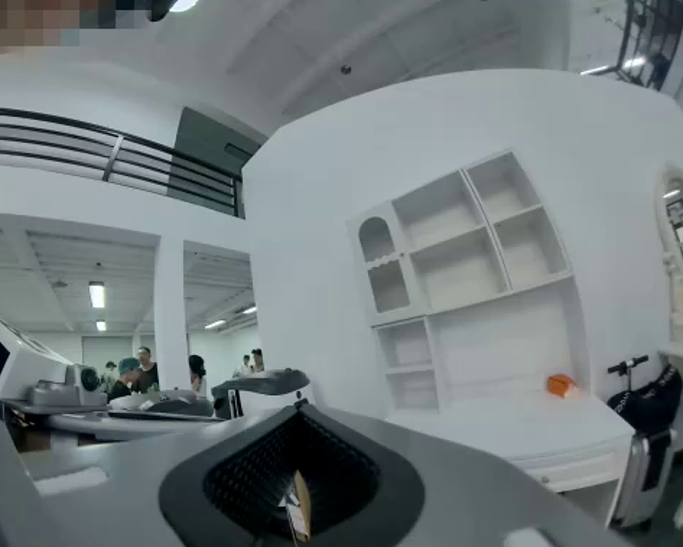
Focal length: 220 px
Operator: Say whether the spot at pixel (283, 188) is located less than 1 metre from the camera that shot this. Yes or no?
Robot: no
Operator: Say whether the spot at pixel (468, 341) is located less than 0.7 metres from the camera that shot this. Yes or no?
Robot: no
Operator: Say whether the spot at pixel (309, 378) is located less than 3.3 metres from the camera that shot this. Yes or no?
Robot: yes
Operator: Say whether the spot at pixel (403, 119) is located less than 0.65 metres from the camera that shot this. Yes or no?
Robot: no
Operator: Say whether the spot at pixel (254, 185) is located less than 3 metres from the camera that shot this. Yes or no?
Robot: yes
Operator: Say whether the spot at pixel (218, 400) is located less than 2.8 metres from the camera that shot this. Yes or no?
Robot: yes
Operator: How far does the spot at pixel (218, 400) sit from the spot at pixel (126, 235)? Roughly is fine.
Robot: approx. 1.6 metres
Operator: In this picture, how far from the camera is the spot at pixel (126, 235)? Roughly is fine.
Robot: approx. 1.3 metres
